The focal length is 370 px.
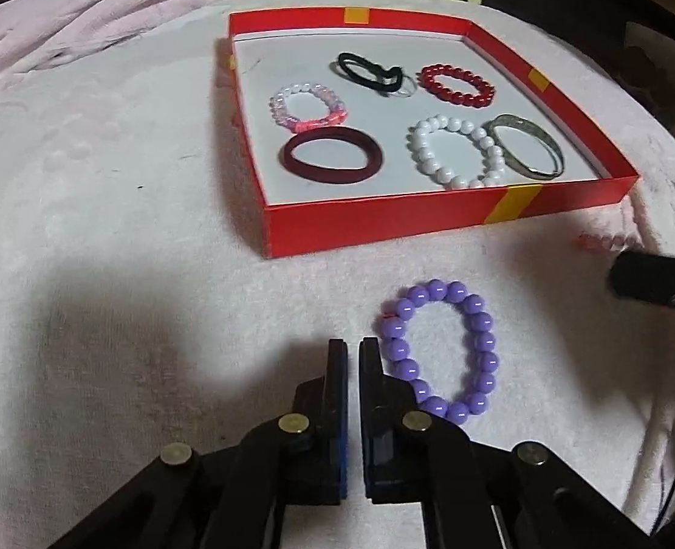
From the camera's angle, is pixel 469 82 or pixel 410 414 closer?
pixel 410 414

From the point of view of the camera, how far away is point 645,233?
206mm

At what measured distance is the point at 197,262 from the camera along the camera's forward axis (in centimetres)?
16.2

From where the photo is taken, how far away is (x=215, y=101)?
237 millimetres

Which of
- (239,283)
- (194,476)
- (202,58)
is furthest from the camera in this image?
(202,58)

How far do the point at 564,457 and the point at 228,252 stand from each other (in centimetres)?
17.8

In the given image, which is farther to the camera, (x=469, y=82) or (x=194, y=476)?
(x=469, y=82)

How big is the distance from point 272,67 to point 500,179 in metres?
0.190

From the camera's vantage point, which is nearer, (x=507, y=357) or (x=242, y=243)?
(x=507, y=357)

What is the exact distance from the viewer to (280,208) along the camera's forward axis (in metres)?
0.137

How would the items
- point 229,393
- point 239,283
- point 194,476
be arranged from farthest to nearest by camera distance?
point 239,283, point 229,393, point 194,476

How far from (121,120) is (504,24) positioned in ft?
1.996

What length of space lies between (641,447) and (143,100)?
389 mm

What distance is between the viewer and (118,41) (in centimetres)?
34.6

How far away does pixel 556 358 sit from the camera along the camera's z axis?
0.151m

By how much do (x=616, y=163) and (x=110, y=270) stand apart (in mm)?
339

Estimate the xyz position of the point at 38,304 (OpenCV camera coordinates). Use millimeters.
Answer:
(-144, 17, 137)

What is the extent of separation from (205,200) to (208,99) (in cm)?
10.6

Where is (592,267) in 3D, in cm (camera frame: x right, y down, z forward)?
(15.0, -0.2, 18.4)

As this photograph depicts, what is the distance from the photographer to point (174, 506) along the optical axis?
0.176 feet

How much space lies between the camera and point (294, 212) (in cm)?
14.1

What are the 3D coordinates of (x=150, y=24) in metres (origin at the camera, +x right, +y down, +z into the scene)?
(-0.248, -0.321, 0.359)

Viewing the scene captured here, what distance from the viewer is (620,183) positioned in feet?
0.649
